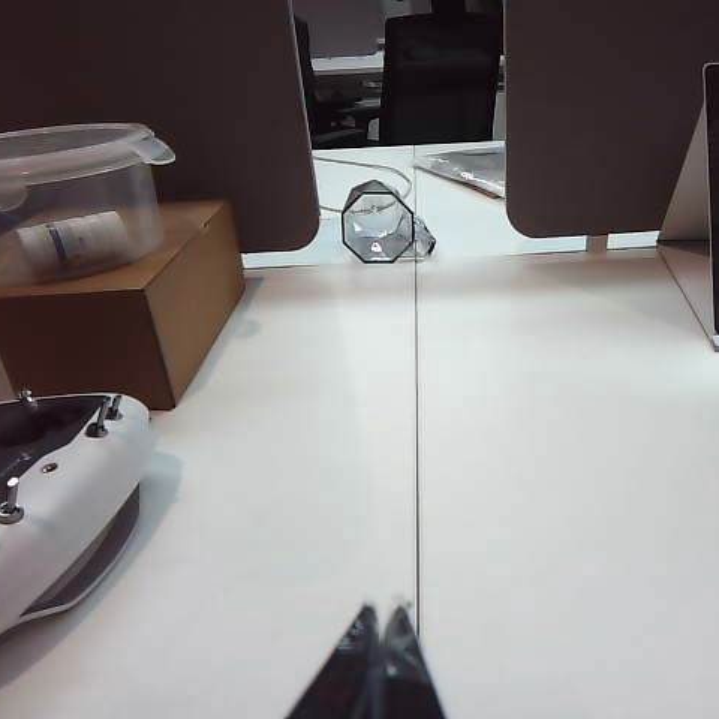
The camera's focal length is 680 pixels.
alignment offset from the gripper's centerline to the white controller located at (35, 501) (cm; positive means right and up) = (-18, -12)
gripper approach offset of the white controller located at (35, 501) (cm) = 17
